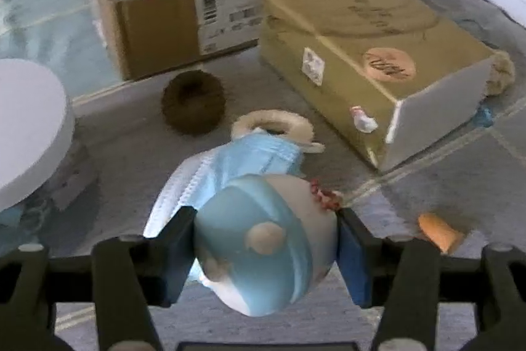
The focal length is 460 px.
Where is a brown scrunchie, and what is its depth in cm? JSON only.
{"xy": [195, 96], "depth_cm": 29.9}
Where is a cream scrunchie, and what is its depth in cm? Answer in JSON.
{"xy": [294, 126], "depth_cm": 27.6}
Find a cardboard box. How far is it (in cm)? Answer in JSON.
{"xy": [157, 32], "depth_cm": 29.9}
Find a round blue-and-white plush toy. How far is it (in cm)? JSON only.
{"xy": [267, 232], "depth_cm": 12.8}
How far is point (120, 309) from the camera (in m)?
0.07
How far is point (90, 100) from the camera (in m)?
0.30
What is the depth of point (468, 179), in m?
0.26
